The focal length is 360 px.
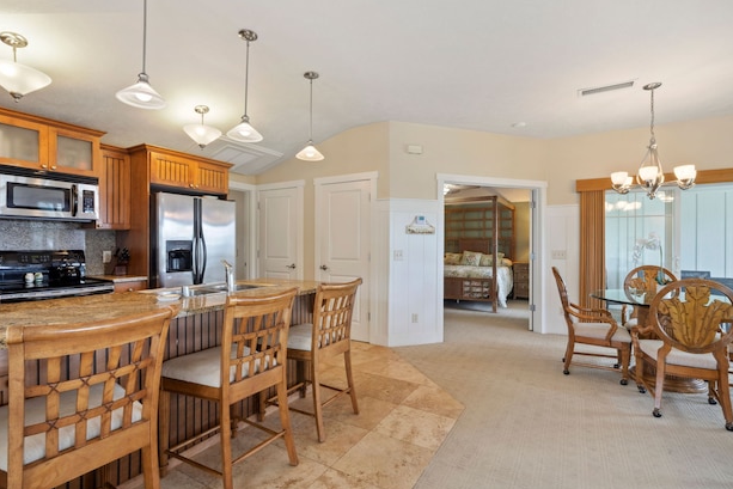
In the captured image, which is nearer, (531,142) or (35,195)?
(35,195)

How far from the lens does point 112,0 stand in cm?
232

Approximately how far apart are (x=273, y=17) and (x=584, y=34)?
7.27 feet

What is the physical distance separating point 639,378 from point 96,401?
365cm

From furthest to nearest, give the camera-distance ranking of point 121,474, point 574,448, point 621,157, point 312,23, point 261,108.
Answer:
point 621,157, point 261,108, point 312,23, point 574,448, point 121,474

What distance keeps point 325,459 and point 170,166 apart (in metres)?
3.40

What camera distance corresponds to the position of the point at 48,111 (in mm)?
3166

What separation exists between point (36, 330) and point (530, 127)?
497 cm

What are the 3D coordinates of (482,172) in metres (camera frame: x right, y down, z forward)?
(1.52, -0.94, 4.77)

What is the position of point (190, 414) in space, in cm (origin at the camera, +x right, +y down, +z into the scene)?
(-101, 97, 206)

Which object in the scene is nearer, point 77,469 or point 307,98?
point 77,469

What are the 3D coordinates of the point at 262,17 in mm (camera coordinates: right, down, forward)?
(-722, -1576, 2492)

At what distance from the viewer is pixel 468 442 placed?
2.23 m

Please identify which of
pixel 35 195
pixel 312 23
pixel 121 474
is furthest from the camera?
pixel 35 195

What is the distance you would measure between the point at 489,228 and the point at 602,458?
22.3 ft

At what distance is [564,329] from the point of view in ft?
16.1

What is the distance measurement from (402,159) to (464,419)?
2944 mm

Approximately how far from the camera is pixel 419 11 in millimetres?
2410

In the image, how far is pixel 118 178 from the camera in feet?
12.4

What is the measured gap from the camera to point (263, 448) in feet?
7.00

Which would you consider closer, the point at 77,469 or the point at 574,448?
the point at 77,469

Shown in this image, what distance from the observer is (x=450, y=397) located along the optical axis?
2.89 meters

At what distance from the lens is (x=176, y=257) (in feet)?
12.7
